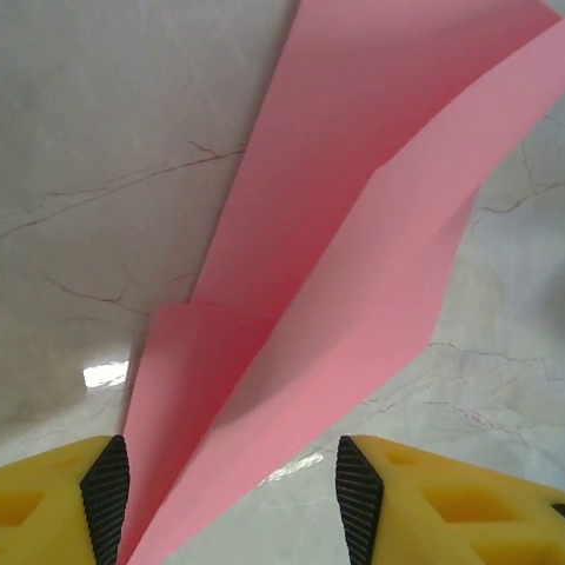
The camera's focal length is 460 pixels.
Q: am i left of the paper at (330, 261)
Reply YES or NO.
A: YES
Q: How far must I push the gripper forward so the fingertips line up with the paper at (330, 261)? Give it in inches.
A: 2.0 inches
